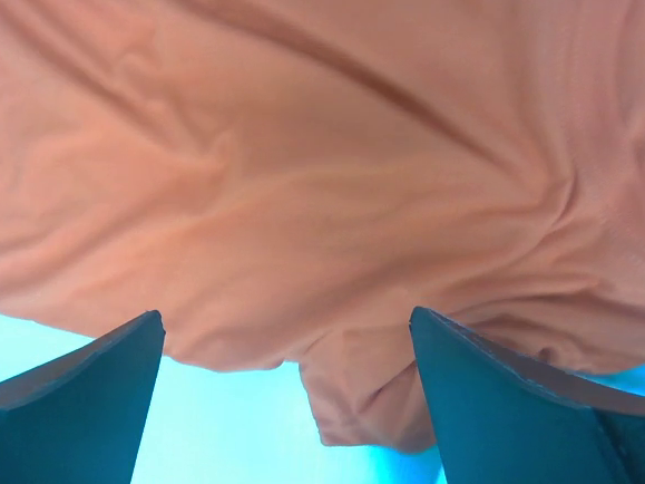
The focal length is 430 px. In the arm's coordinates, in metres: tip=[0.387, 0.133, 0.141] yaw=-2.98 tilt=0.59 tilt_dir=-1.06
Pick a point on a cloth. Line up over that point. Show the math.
Cloth: at (282, 173)
Going straight down, the gripper lands at: (337, 225)
Offset right in the image ≈ -0.036 m
Offset up in the image ≈ 0.032 m
Image right, in the arm's axes = (cos(yaw), sin(yaw)) = (cos(-2.98), sin(-2.98)) = (-0.987, -0.161)
Image up, in the arm's axes = (-sin(yaw), cos(yaw)) = (0.161, -0.987)
Move = offset right × image right + offset up × image up = -0.036 × (-0.987, -0.161) + 0.032 × (0.161, -0.987) = (0.041, -0.026) m
Goal = tip + move = (0.387, 0.133) + (0.041, -0.026) = (0.428, 0.107) m
Length of the move = √(0.041² + (-0.026)²) = 0.049 m
Lined up before moving (within 0.02 m)? 0.049 ≥ 0.02, so no
